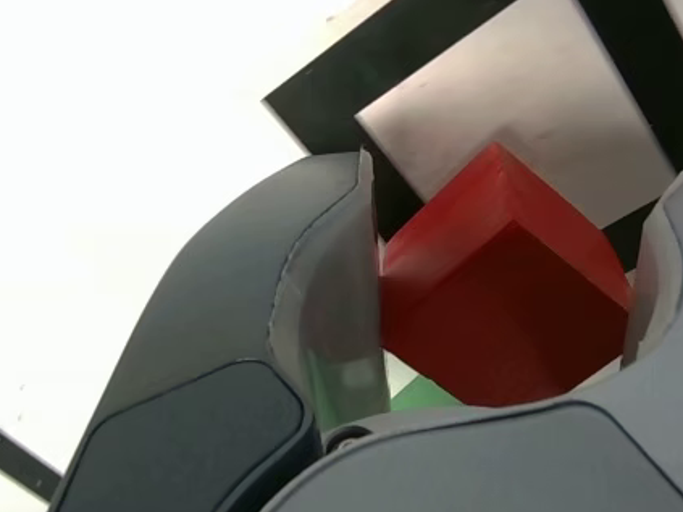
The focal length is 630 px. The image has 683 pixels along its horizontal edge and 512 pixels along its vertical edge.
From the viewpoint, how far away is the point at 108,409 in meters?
0.074

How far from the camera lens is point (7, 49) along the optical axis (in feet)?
0.550

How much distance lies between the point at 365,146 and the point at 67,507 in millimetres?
126

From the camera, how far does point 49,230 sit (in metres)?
0.198

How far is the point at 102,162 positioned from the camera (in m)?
0.183

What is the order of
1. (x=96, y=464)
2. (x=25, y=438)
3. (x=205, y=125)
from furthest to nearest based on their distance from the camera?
(x=25, y=438), (x=205, y=125), (x=96, y=464)

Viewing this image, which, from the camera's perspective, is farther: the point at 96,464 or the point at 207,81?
the point at 207,81

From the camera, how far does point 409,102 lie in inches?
6.51

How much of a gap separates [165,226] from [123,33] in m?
0.058

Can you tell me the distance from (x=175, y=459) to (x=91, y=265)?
0.494ft

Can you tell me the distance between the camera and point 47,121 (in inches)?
7.01

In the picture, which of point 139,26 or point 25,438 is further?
point 25,438

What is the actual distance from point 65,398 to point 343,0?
0.175m

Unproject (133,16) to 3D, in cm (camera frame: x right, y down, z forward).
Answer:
(-5.3, -6.1, 16.0)

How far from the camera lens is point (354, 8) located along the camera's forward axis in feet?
0.503

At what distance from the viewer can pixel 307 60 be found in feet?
0.530

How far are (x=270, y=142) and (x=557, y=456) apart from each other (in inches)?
5.27

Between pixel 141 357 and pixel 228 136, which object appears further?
pixel 228 136

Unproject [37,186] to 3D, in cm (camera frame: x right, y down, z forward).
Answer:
(-9.0, -2.1, 19.0)

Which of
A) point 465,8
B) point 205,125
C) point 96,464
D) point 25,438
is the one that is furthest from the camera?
point 25,438

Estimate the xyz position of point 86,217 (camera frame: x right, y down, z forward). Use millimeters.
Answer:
(-77, -12, 194)

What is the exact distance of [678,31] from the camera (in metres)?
0.149

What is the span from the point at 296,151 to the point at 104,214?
2.50 inches
